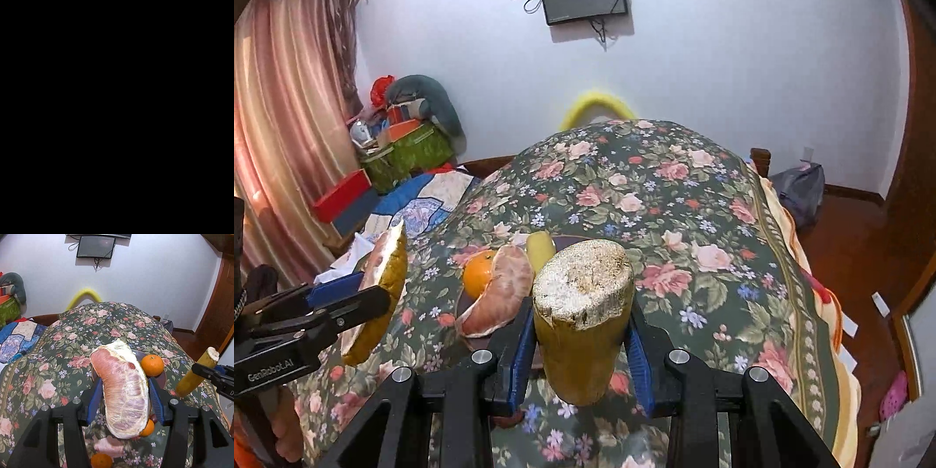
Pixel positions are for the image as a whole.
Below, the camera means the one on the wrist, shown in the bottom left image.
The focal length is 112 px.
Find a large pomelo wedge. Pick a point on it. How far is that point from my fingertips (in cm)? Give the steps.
Where the fingertips would meet: at (125, 380), depth ≈ 13.1 cm
Large pomelo wedge: at (124, 394), depth ≈ 10.4 cm
Ahead = object depth − fingertip depth = 10.4 − 13.1 = -2.7 cm
Right of the fingertips ≈ -0.2 cm
Down from the fingertips ≈ 0.7 cm
Total distance = √(ahead² + right² + down²) = √((-2.7)² + (-0.2)² + 0.7²) = 2.8 cm
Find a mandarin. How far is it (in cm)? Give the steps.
Location: (152, 365)
Edge pixels: (147, 354), (158, 375)
Span in the image = √((158 − 147)² + (375 − 354)²) = 24 px
Actual span ≈ 6.4 cm
Distance from the camera = focal length × actual span ÷ span in the image = 112 × 6.4 ÷ 24 = 29.9 cm
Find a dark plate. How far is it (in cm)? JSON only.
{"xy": [162, 378], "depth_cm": 28.1}
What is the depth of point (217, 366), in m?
0.159
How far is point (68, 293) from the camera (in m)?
1.108
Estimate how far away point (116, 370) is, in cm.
11.6
